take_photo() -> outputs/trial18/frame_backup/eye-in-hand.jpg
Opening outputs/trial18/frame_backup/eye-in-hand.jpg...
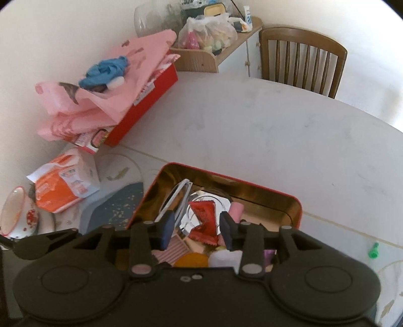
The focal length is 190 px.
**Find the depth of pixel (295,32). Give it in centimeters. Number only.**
62.4

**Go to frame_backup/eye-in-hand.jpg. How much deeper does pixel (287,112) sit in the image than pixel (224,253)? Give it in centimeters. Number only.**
19.2

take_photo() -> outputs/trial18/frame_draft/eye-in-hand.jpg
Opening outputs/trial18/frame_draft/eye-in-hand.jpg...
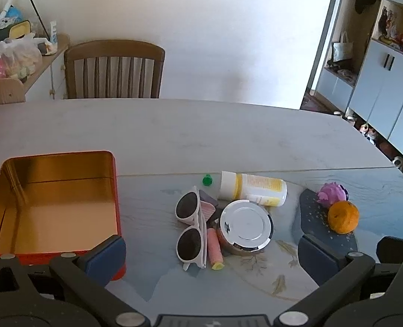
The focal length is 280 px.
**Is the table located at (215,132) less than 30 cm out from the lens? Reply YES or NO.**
NO.

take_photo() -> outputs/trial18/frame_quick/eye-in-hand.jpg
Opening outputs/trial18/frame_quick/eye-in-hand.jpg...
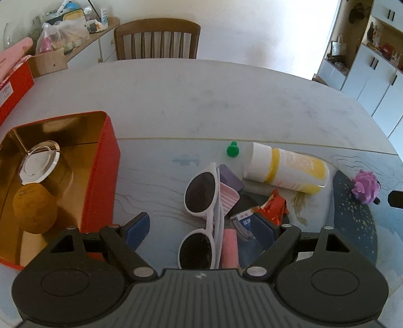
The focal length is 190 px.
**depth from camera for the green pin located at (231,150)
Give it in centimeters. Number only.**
25.3

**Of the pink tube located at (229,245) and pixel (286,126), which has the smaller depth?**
pink tube located at (229,245)

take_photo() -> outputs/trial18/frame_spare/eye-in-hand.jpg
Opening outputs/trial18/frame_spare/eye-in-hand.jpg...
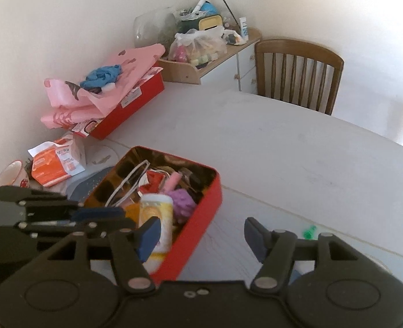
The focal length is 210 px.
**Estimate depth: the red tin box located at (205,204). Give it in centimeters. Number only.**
29.0

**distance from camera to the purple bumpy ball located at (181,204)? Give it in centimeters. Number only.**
29.9

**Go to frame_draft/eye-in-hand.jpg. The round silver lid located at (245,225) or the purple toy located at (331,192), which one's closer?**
round silver lid

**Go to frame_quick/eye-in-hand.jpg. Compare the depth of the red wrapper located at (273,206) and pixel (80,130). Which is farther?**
pixel (80,130)

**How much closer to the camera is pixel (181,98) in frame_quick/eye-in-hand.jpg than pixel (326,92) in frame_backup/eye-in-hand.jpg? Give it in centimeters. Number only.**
43.4

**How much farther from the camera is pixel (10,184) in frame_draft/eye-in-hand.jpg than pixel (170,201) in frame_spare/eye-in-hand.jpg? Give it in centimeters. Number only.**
9.4

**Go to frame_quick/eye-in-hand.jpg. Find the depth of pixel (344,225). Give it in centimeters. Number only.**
20.3

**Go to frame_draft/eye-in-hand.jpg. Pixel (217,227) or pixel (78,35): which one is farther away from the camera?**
pixel (78,35)

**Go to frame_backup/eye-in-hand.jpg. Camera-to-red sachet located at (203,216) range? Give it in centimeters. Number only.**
21.2

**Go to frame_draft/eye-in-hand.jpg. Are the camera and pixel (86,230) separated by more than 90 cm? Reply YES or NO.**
NO.

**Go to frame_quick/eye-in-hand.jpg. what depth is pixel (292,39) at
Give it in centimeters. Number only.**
93.6

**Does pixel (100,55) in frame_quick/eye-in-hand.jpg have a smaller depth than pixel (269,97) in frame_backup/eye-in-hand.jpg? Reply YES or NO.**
NO.

